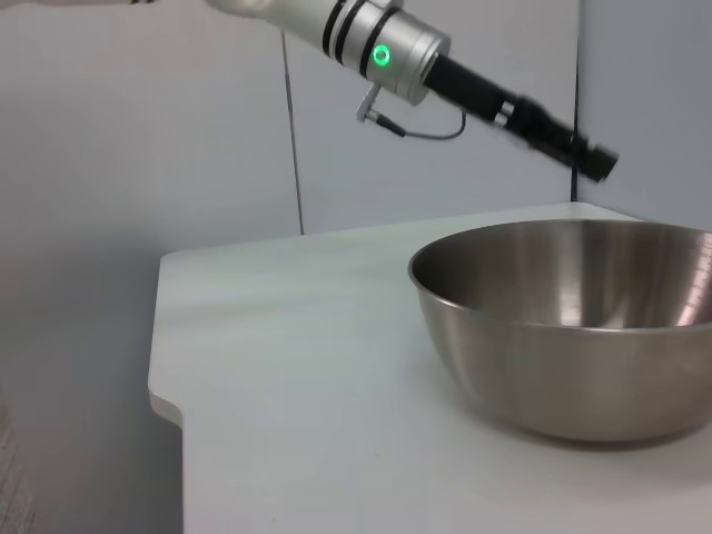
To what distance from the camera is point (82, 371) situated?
3.117ft

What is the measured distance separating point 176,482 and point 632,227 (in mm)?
794

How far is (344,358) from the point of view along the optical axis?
586 mm

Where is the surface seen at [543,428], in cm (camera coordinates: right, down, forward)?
(11.5, 10.2, 43.2)

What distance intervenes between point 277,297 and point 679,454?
438mm

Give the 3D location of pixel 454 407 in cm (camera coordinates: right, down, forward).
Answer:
(6.7, 10.3, 49.8)

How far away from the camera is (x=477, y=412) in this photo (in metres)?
0.491

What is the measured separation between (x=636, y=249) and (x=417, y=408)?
22.4 cm

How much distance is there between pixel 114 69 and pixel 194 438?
0.556 metres

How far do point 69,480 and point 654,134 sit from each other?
95.4cm

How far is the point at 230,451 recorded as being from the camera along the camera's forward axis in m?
0.459

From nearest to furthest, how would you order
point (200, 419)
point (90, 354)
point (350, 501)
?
1. point (350, 501)
2. point (200, 419)
3. point (90, 354)

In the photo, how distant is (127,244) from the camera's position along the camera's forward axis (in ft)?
3.007

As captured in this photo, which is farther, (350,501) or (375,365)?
(375,365)

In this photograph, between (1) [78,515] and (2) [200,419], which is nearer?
(2) [200,419]

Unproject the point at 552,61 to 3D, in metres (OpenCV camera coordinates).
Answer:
(0.279, -0.306, 1.004)

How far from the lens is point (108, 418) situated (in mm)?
981

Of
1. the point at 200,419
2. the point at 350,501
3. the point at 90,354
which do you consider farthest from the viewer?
the point at 90,354

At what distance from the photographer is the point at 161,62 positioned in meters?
0.860

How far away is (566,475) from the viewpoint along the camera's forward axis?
0.415m

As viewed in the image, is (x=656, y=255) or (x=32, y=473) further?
(x=32, y=473)

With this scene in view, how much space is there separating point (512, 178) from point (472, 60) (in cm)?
19.2

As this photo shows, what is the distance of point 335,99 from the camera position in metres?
0.935
